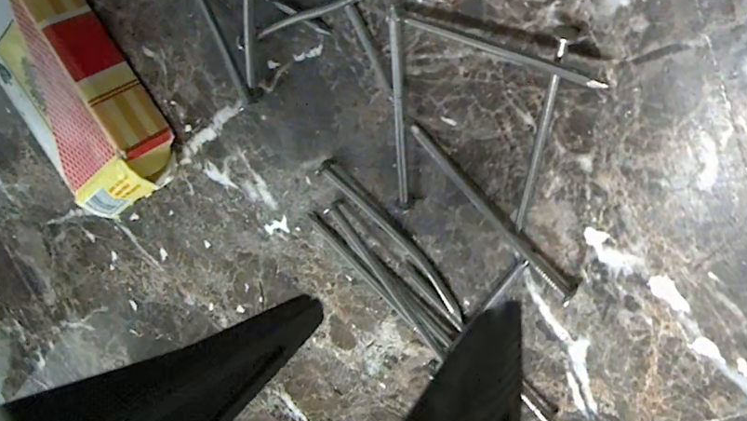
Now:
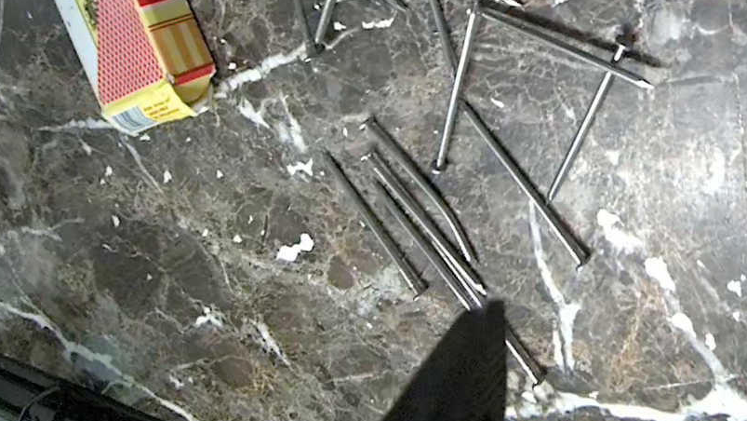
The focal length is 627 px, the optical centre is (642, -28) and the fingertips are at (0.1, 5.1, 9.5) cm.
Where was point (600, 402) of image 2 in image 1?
out of view
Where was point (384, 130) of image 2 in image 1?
[344, 172]
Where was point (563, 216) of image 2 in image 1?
[541, 242]
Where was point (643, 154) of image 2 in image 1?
[619, 154]
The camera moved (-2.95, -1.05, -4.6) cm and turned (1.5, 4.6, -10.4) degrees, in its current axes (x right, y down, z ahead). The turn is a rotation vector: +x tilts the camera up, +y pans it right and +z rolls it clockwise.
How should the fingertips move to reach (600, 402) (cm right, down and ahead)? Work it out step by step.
Same point in image 1: out of view, so can't triangulate
Depth ≈ 25.1 cm
Right of the camera ≈ -1.7 cm
Down from the camera ≈ 16.1 cm
From the fingertips = (right, down, depth) − fingertips = (-1.7, 16.1, 25.1) − (0.1, 5.1, 9.5) = (-1.8, 11.0, 15.6) cm
Between the fingers? no
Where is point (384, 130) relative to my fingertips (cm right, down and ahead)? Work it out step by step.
Same point in image 1: (344, 172)
Lens distortion: small
With the camera's turn undone = (344, 172) rotated by (-1.5, -4.6, 10.4) degrees = (242, 135)
Disparity in x = 242 − 384 = -142 px
Pixels from centre = 242 − 642 = -400 px
Depth = (focal length × move right − pixels from centre × move ahead) ÷ disparity = (627 × (-2.95) − (-400) × (-4.6)) ÷ (-142) = (-1849.65 − 1840) ÷ (-142) = -3689.65 ÷ (-142) = 26.0 cm
Right of the camera ≈ -10.7 cm
Down from the camera ≈ 6.1 cm
From the fingertips = (right, down, depth) − fingertips = (-10.7, 6.1, 26.0) − (0.1, 5.1, 9.5) = (-10.8, 1.0, 16.5) cm
Between the fingers? no
